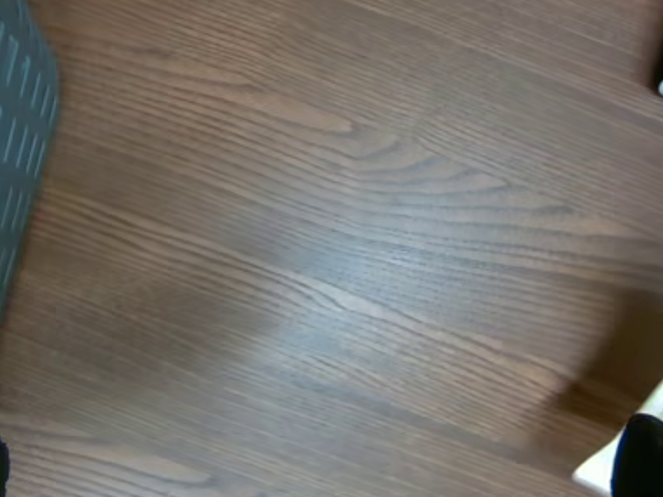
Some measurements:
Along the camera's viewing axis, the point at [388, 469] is 17.1 in out.
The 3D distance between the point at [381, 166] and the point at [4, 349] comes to 12.2 in.
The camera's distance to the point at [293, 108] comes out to 17.0 in.
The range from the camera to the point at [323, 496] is 16.7 in.
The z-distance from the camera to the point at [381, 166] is 17.3 in.
